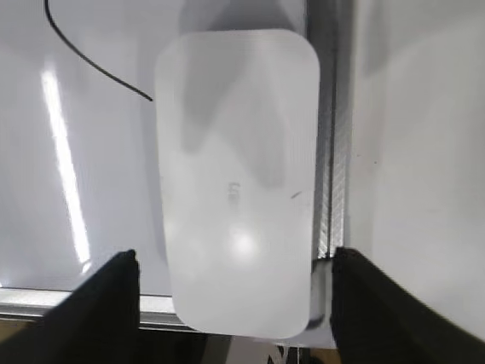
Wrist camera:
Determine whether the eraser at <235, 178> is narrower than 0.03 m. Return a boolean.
False
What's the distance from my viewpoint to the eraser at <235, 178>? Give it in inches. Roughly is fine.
~7 in.
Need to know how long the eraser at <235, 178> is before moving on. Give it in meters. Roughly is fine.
~0.13 m.
